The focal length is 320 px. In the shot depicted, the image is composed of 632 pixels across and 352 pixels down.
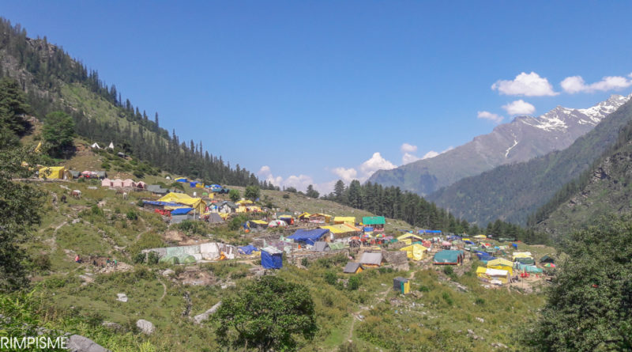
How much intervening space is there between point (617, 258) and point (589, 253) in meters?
1.22

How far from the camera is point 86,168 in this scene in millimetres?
58875

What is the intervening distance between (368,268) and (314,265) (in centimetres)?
551

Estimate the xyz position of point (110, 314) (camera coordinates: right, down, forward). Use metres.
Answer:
(-9.58, 6.44, 14.68)

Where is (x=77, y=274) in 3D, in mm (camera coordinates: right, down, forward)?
(-14733, 6088, 19438)

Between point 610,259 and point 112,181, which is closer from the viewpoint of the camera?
point 610,259

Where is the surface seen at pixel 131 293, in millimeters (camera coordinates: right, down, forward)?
(-10869, 6936, 18578)

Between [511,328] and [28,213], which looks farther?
[511,328]

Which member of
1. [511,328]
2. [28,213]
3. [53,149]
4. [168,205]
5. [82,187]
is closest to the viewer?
[28,213]

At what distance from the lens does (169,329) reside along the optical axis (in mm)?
14781

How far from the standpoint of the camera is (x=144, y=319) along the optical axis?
591 inches

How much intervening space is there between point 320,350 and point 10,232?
13.7m

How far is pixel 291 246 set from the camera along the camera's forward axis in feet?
129

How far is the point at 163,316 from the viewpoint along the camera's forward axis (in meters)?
16.6

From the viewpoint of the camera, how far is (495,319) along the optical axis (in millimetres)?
22891

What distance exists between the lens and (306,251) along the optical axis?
125 feet

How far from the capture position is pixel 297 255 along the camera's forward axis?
3547cm

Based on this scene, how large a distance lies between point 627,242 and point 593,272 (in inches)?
97.2

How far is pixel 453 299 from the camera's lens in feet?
83.8

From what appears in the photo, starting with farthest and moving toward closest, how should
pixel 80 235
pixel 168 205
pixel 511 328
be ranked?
pixel 168 205 > pixel 80 235 > pixel 511 328

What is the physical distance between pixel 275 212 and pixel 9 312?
58967 mm

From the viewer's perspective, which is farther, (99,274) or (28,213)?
(99,274)

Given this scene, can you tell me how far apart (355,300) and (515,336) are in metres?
10.4
